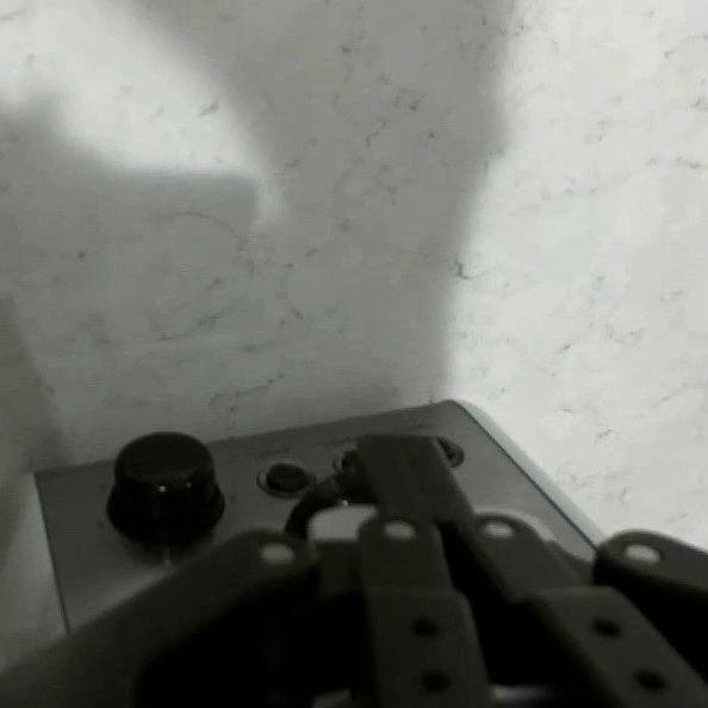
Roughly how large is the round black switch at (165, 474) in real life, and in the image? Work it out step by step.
Physical size ≈ 2.9 cm
Edges: (165, 433), (165, 547)
Apparent size = 547 − 433 = 114 px
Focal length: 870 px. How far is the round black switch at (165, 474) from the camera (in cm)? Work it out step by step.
Depth = focal length × physical size / apparent size = 870 × 2.9 / 114 = 22.1 cm
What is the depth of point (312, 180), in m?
0.244
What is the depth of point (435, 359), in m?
0.293
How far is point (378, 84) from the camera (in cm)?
23.5
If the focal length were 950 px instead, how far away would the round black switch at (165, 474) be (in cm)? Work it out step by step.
Depth = focal length × physical size / apparent size = 950 × 2.9 / 114 = 24.2 cm
